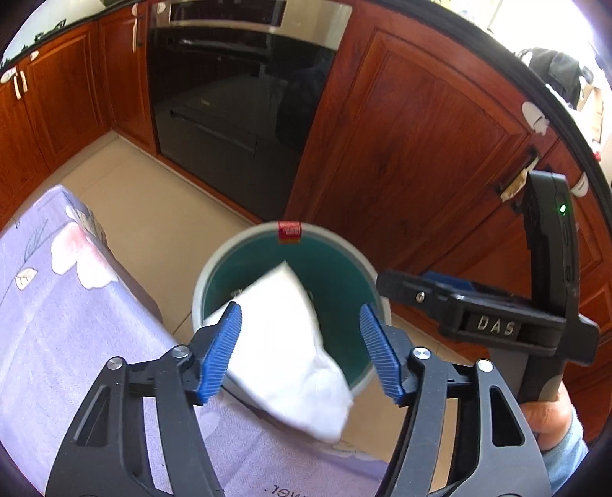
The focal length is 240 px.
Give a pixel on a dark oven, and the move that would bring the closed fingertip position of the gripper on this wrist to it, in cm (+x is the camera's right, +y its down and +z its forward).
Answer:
[237,96], offset (-13.3, -36.8, 29.5)

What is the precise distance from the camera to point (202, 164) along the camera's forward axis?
681mm

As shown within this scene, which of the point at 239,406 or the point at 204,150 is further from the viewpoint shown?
the point at 204,150

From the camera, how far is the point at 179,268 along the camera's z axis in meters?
0.67

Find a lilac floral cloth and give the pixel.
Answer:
(57, 325)

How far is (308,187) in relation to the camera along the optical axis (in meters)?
0.52

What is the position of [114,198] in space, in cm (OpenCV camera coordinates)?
(-75.7, -20.4, 72.9)

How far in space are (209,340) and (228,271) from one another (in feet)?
0.70

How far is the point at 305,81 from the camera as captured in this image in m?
0.34

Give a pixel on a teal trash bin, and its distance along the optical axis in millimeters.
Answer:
(337, 268), 339 millimeters

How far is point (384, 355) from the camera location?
0.08 meters

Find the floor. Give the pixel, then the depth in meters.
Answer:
(153, 214), 0.743 meters

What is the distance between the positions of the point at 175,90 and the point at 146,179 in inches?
18.28

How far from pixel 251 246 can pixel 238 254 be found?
0.83 inches

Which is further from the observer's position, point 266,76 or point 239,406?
point 266,76

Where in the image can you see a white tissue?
(291, 352)

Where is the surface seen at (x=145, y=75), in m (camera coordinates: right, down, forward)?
(-0.493, -0.556, 0.476)

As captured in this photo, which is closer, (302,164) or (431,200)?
(431,200)

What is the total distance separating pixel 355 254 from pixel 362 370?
15.0 cm

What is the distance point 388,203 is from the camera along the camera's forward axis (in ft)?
1.43

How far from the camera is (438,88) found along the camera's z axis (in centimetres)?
23.6

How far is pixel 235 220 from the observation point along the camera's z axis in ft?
2.67
